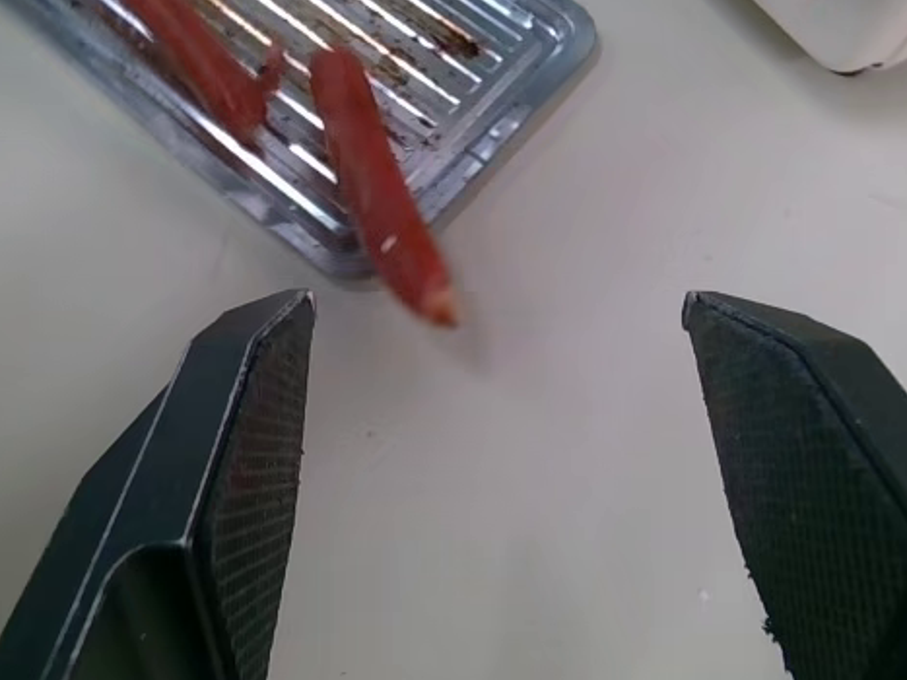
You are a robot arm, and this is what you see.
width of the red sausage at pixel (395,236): 2 cm
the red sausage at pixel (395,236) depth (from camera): 21 cm
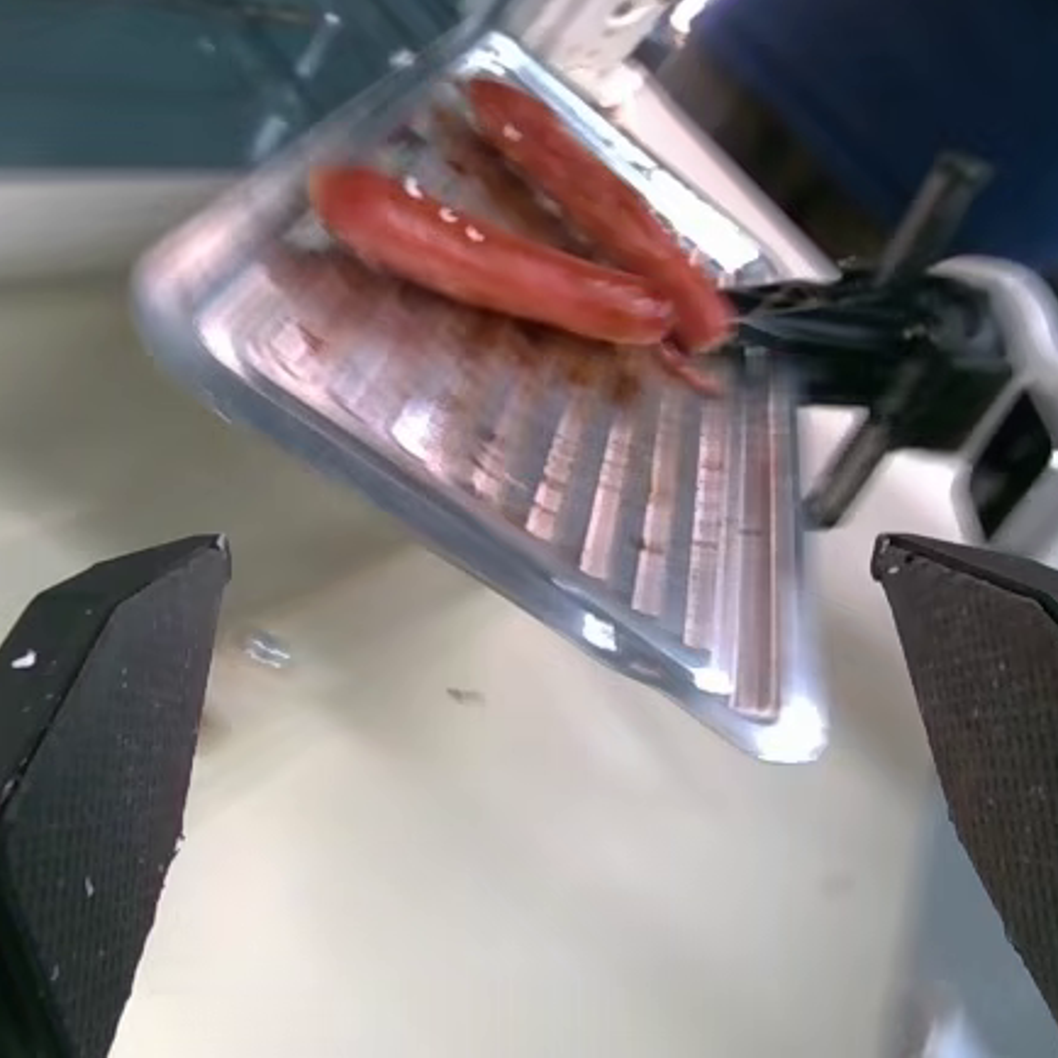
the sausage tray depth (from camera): 21 cm
